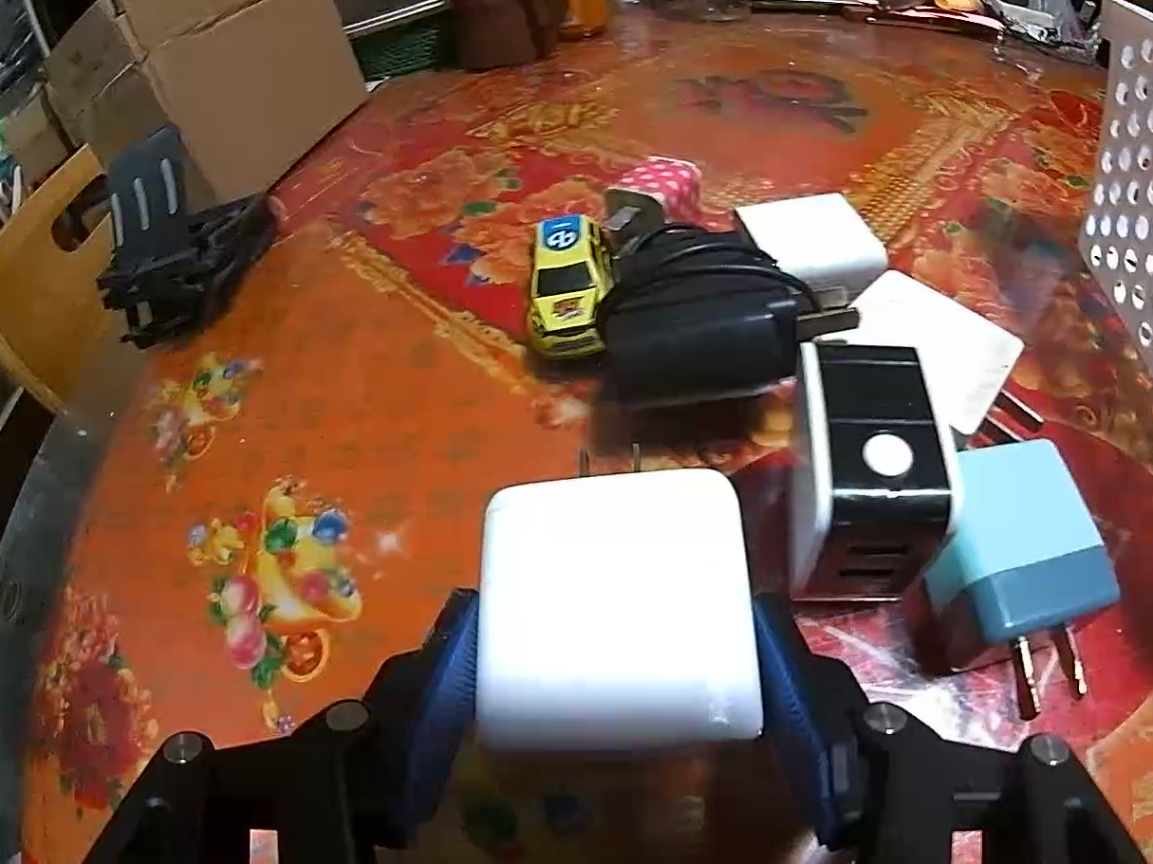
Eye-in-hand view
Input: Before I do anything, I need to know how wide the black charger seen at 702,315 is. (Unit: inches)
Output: Around 2.5 in, I'd say.
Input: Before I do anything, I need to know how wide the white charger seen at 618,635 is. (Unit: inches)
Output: Around 2.0 in, I'd say.
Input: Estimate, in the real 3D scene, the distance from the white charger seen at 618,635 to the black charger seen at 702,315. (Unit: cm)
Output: I'd say 8.6 cm.
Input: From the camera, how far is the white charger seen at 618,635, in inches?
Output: Around 4.0 in.
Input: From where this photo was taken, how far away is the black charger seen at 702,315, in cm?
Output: Close to 14.8 cm.
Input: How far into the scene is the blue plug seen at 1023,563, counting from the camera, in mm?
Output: The blue plug seen at 1023,563 sits about 105 mm away.
